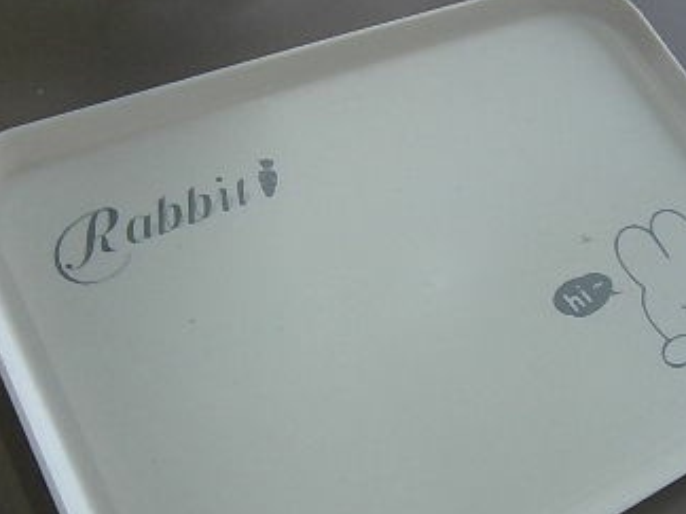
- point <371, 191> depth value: 39 centimeters
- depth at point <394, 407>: 35 centimeters
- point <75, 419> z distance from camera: 33 centimeters
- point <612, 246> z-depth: 40 centimeters
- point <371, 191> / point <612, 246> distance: 10 centimeters
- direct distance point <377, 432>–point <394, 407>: 1 centimeter
